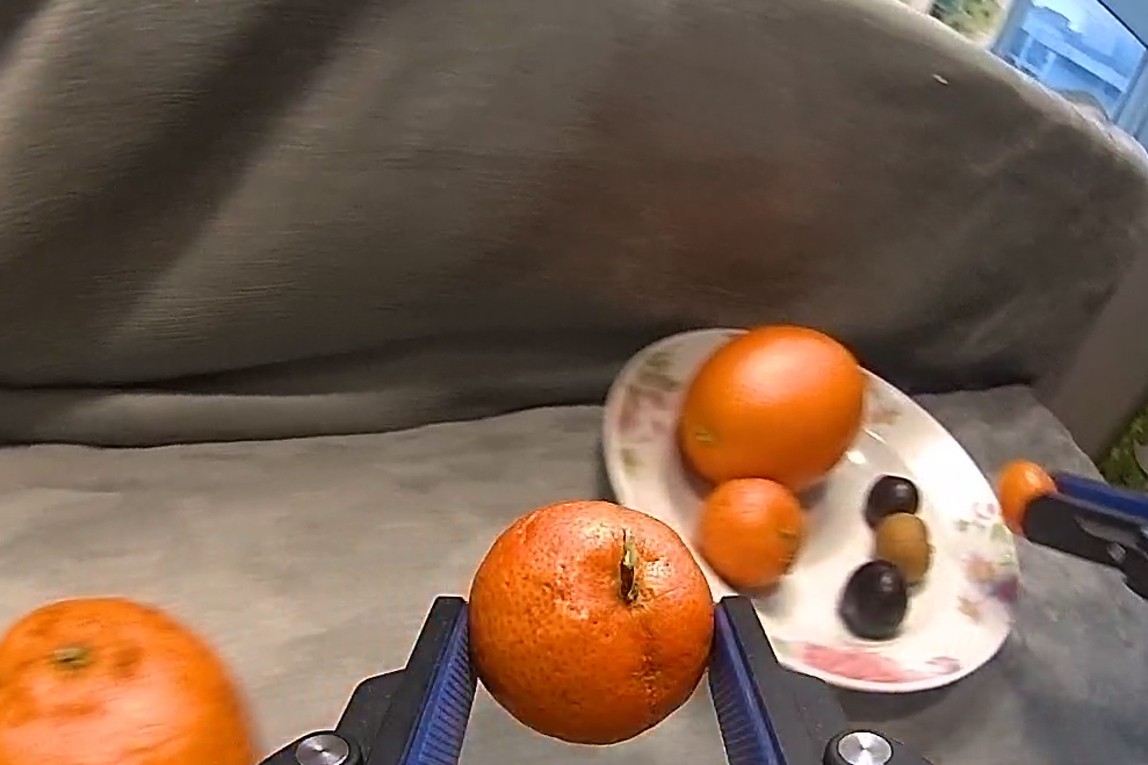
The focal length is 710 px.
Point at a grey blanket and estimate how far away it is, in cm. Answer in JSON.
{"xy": [268, 114], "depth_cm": 17.4}
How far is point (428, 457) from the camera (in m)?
0.25
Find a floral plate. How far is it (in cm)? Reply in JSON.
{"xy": [958, 622], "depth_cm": 23.6}
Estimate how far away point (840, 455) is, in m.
0.26
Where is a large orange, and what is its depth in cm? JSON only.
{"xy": [591, 601], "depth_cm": 10.3}
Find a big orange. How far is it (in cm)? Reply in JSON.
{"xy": [778, 402], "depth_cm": 24.2}
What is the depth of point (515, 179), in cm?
20.6
